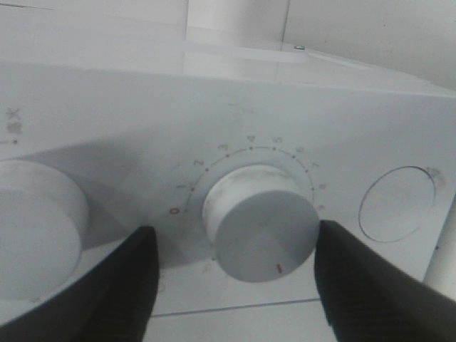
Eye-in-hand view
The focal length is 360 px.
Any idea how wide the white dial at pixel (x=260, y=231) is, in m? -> 0.034m or so.
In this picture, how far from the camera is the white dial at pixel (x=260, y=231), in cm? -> Approximately 11.4cm.
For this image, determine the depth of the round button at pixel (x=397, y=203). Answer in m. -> Roughly 0.144m.
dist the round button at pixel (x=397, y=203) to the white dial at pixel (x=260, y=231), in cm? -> 6.5cm
